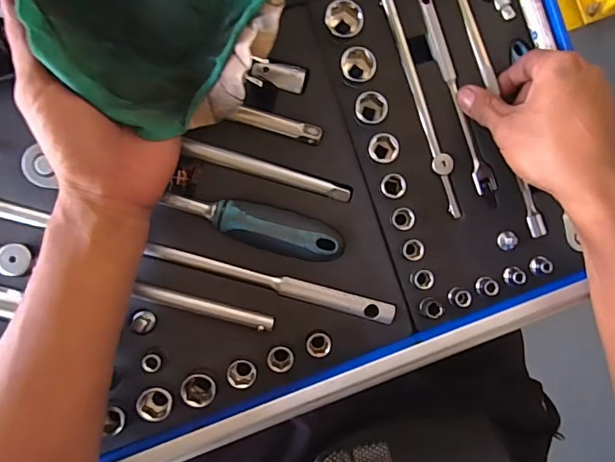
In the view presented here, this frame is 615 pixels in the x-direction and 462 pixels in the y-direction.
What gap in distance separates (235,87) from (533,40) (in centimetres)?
24.8

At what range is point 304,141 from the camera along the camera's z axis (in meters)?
0.379

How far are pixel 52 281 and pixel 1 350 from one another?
0.048 meters

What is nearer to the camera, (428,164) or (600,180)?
(600,180)

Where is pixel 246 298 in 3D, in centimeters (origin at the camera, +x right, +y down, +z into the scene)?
(-4.7, 5.4, 37.5)

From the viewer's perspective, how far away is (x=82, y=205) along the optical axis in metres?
0.320

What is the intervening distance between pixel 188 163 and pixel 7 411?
0.675ft

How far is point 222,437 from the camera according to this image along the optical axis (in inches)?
13.42

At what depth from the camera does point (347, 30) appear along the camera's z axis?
0.386 metres

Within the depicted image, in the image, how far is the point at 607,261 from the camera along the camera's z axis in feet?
0.980

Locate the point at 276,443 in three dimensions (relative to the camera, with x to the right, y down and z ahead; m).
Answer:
(-0.026, 0.185, 0.409)

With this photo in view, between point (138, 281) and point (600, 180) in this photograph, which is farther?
point (138, 281)

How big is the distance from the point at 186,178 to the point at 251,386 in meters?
0.173

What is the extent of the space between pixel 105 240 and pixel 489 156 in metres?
0.301

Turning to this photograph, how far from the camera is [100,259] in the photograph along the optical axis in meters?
0.320

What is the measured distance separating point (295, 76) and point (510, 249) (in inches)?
9.03

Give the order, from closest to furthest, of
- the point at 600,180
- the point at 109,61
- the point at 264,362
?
1. the point at 600,180
2. the point at 109,61
3. the point at 264,362

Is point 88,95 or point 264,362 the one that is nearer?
point 88,95

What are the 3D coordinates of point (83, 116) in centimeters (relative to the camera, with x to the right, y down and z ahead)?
(-13.9, -7.2, 31.3)

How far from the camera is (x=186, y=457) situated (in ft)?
1.115

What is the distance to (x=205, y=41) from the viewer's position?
1.088 ft

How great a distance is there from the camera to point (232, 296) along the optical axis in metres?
0.376

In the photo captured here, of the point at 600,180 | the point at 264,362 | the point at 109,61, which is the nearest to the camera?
the point at 600,180
